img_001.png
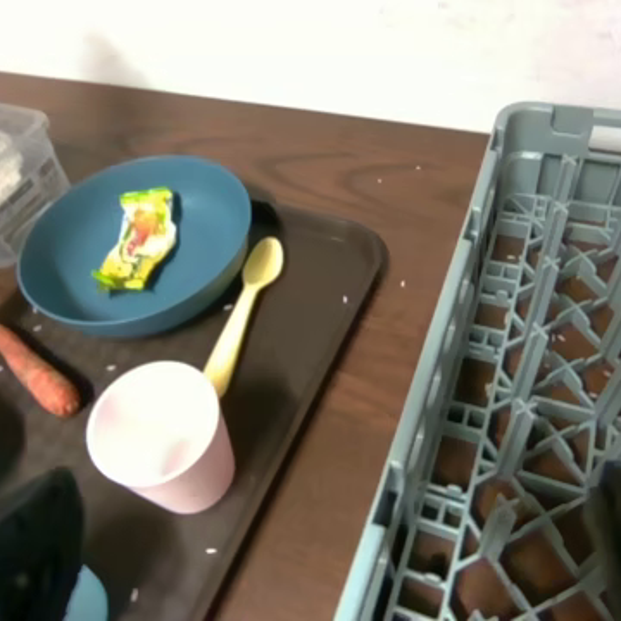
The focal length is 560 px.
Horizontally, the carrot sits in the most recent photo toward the left.
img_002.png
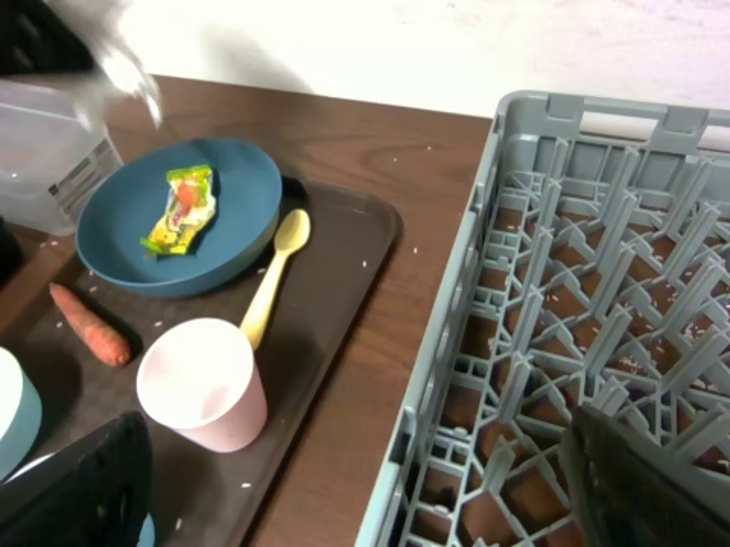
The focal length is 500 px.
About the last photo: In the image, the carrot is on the left.
